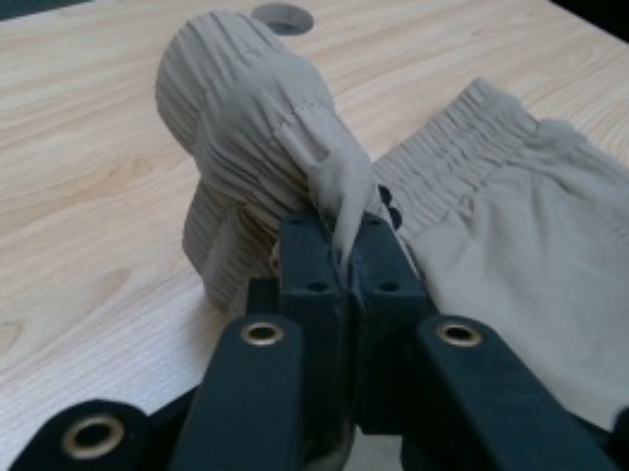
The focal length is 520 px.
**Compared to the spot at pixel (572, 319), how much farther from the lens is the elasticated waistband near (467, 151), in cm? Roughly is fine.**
6 centimeters

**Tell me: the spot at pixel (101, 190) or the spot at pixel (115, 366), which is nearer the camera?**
the spot at pixel (115, 366)

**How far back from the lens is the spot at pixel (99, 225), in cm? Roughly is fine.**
25 centimeters

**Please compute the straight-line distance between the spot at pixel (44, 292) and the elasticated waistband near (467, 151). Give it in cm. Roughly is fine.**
24 centimeters

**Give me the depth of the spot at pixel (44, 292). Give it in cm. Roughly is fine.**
22 centimeters

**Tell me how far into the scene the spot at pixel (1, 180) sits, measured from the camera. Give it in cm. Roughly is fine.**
26 centimeters

